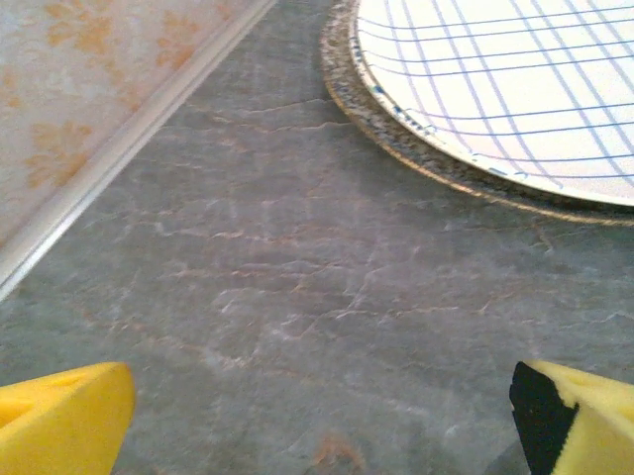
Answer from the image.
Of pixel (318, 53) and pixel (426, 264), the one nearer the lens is pixel (426, 264).
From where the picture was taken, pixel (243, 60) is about 0.270 metres away.
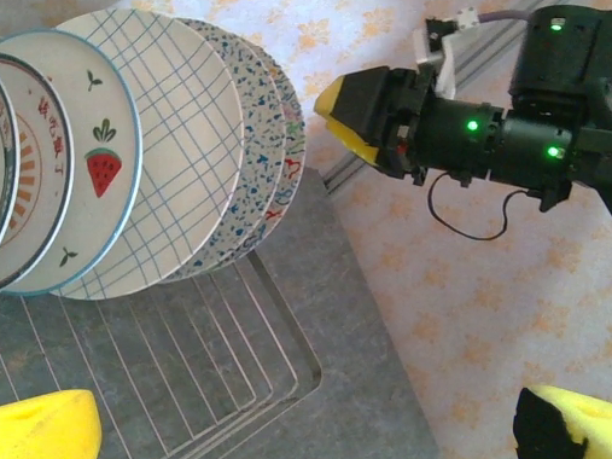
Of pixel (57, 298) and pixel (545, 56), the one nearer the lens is pixel (545, 56).
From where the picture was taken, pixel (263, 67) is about 0.425 metres away.
